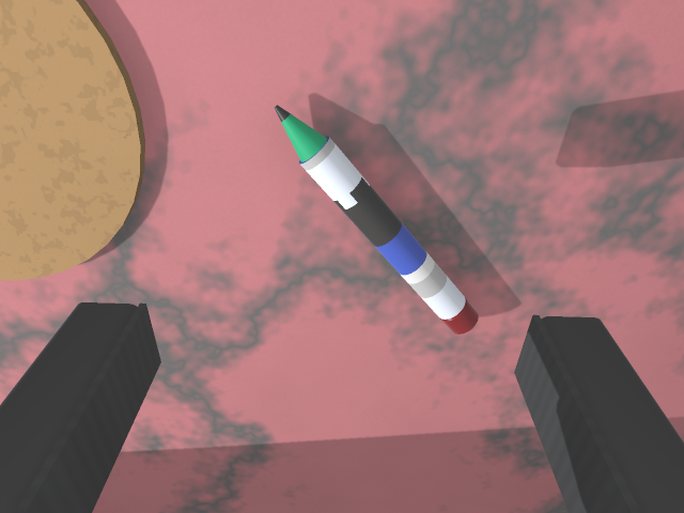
the spot at (x=454, y=138) distance from lens	131 mm
the pen @ (x=378, y=222) distance from viewpoint	132 mm
the spot at (x=198, y=196) / the pen @ (x=378, y=222) distance	53 mm
real distance the spot at (x=454, y=138) to the spot at (x=351, y=487)	163 mm
